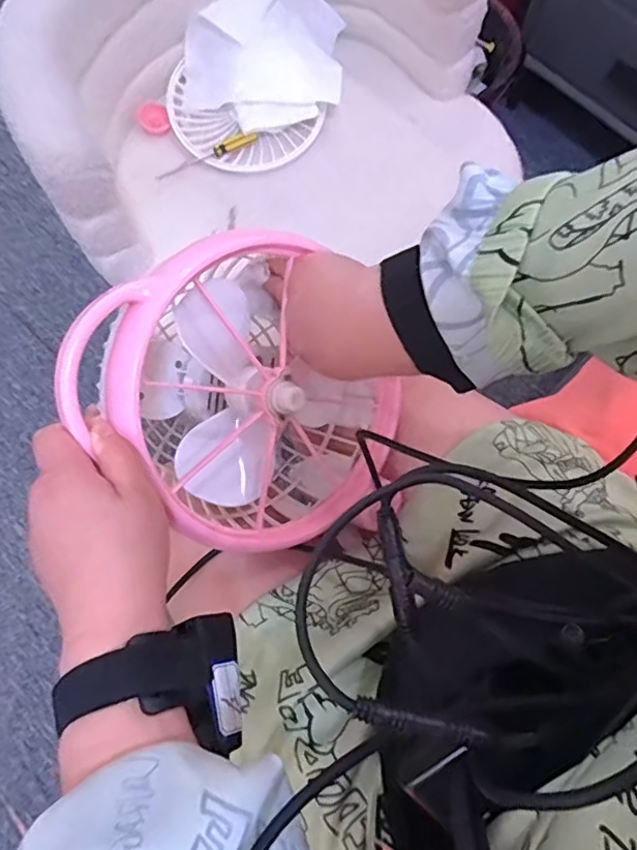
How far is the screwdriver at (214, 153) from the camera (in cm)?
69.7
